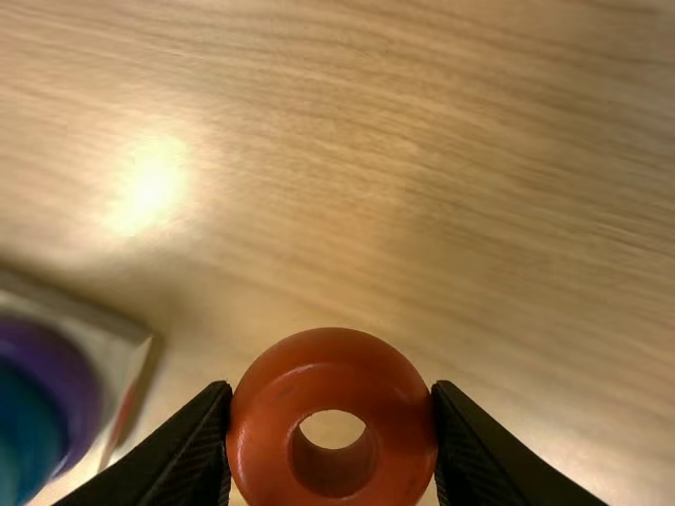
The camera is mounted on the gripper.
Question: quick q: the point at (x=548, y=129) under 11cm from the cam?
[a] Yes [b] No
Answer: b

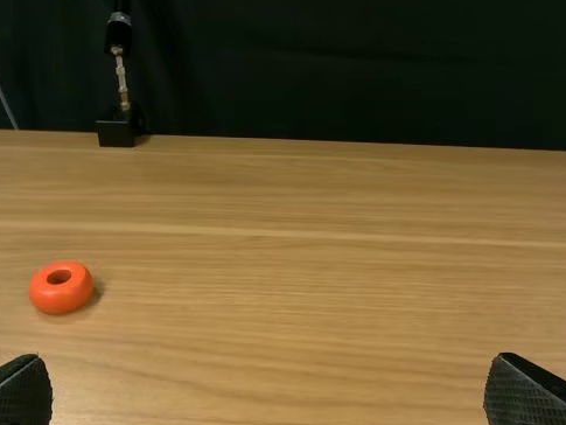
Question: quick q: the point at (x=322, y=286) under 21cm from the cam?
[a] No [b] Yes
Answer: a

